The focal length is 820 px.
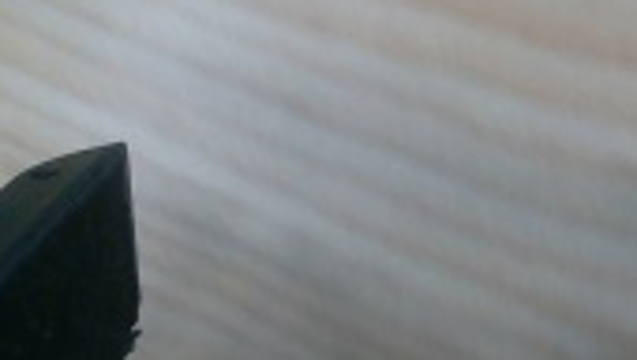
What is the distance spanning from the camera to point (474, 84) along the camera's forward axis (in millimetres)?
138

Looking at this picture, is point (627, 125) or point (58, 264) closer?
point (58, 264)

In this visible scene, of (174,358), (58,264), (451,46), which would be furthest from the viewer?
(451,46)

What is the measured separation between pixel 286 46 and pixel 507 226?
0.05 meters

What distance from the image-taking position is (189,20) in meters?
0.15

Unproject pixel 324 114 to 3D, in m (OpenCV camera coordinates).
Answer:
(0.001, -0.011, 0.137)

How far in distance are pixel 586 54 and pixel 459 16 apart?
23 mm

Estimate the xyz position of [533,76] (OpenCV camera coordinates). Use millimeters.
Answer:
(37, -18, 138)

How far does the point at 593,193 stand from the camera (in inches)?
5.01

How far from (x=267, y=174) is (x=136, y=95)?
0.092ft

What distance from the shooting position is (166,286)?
0.12 metres

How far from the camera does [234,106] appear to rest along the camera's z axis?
139mm

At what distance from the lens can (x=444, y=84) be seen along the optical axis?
0.14 m

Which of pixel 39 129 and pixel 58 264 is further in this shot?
pixel 39 129

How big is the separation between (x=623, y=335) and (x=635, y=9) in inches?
2.40

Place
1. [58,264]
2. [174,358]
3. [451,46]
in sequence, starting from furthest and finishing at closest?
[451,46] → [174,358] → [58,264]

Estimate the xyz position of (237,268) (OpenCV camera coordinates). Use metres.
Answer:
(-0.012, 0.013, 0.126)

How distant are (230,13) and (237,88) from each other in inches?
0.65

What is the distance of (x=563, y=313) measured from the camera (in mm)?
119

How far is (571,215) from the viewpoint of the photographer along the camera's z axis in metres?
0.13

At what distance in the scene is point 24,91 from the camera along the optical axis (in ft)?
0.47

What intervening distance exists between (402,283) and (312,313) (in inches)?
0.56
